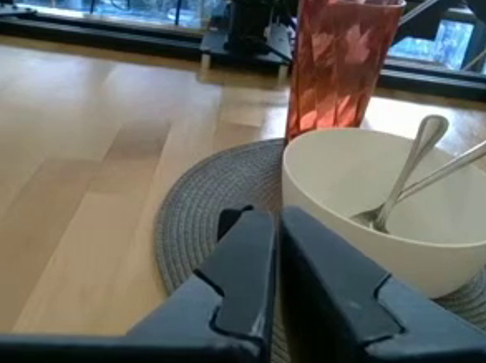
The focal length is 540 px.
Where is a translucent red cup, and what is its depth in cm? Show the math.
Location: (347, 20)
Opposite edges: (295, 59), (380, 69)
Apparent span = sqrt((380 - 295)^2 + (69 - 59)^2) = 86 px
True span ≈ 7.7 cm
Distance from the camera = focal length * true span / apparent span = 540 * 7.7 / 86 = 48.3 cm
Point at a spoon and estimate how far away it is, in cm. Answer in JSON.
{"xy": [435, 123], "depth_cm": 41.5}
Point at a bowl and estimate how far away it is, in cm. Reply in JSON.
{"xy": [450, 222], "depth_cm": 39.5}
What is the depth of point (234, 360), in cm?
3.5
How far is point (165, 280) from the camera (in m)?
0.34
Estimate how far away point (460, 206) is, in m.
0.39
